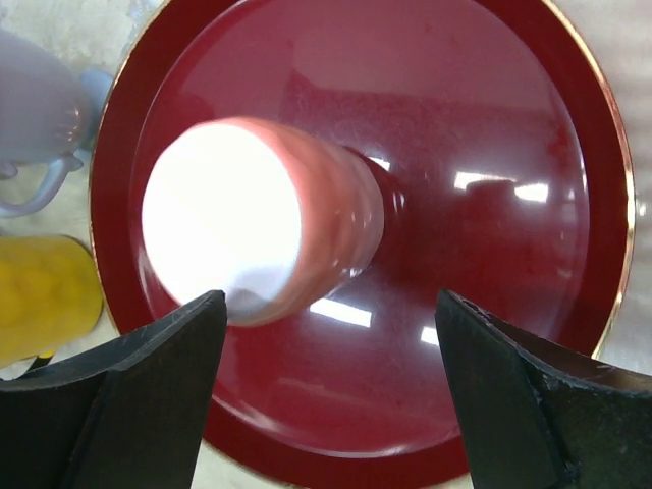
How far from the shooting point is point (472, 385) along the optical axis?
0.110 metres

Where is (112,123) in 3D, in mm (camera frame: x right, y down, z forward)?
(-142, -81, 254)

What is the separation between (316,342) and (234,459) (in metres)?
0.088

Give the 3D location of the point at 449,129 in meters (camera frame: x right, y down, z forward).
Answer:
(0.058, -0.061, 0.202)

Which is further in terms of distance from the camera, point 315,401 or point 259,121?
point 315,401

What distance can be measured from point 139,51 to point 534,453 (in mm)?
274

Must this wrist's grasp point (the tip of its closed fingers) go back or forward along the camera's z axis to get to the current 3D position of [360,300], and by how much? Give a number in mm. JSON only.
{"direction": "forward", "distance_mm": 79}

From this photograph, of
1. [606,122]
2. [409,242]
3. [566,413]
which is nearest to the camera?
[566,413]

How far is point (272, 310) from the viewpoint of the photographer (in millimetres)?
147

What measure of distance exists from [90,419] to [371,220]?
14.8 centimetres

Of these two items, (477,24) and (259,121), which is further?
(477,24)

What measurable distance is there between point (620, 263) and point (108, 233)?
292 mm

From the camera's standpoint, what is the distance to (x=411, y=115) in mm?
207

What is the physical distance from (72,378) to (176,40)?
236mm

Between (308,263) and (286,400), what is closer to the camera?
(308,263)

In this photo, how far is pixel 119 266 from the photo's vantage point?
0.275m

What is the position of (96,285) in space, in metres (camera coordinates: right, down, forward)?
(-0.176, 0.026, 0.294)

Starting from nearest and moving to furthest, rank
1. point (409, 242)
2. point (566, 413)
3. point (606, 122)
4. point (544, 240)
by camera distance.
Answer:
point (566, 413), point (606, 122), point (544, 240), point (409, 242)

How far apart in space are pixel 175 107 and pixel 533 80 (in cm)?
21.0

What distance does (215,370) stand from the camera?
0.439ft

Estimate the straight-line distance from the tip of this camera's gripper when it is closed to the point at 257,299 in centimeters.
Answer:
2.7

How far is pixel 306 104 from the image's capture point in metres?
0.227

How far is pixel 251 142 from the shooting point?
14.0cm

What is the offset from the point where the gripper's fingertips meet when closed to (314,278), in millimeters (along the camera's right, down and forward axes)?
(-6, -7, 3)

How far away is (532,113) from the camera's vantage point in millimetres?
188

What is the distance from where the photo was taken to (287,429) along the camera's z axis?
25.3cm

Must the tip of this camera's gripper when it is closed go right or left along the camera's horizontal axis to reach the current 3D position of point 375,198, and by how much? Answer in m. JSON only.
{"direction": "right", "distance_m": 0.022}
